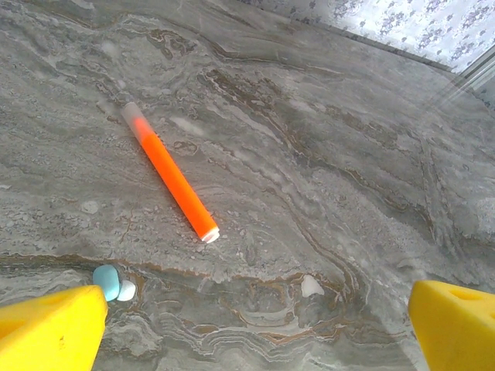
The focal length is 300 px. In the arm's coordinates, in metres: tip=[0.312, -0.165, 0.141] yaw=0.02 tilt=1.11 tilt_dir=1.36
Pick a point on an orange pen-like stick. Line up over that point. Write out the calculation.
Orange pen-like stick: at (172, 181)
Where the gripper would land: (170, 349)
Offset right in the picture ~ -0.019 m
Offset up in the picture ~ 0.113 m
Picture right, in the arm's axes = (cos(yaw), sin(yaw)) = (cos(0.02), sin(0.02)) = (1.000, 0.020)
Picture up, in the arm's axes = (-sin(yaw), cos(yaw)) = (-0.020, 1.000)
Move = offset right * picture right + offset up * picture up = -0.019 * (1.000, 0.020) + 0.113 * (-0.020, 1.000) = (-0.021, 0.113) m
Target = tip + move = (0.312, -0.165) + (-0.021, 0.113) = (0.291, -0.052) m
Length of the move = sqrt((-0.021)**2 + 0.113**2) = 0.115 m
Lined up already (within 0.02 m)? 0.115 >= 0.02, so no
